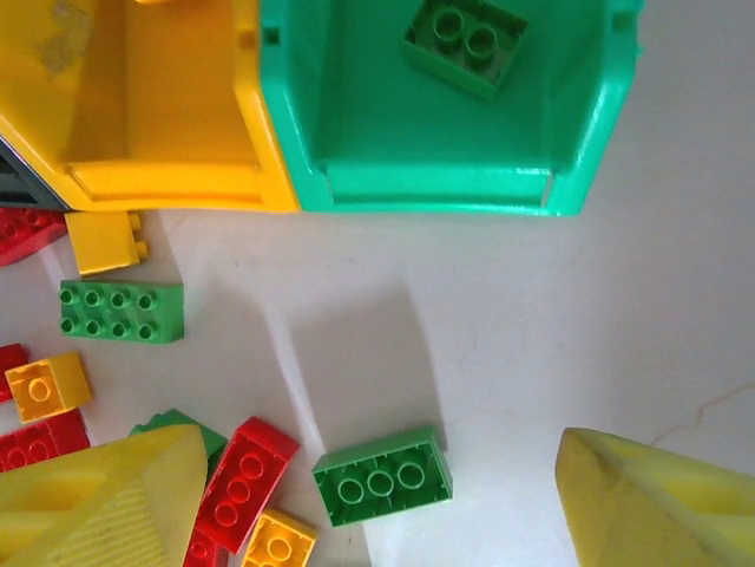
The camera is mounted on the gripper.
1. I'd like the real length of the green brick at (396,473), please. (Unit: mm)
65
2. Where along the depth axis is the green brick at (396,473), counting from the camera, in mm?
228
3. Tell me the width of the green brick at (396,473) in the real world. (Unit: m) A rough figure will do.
0.03
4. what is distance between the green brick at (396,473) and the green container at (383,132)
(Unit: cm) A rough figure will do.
17
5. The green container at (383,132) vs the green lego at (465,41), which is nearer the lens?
green lego
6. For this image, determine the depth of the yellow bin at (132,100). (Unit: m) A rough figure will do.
0.25
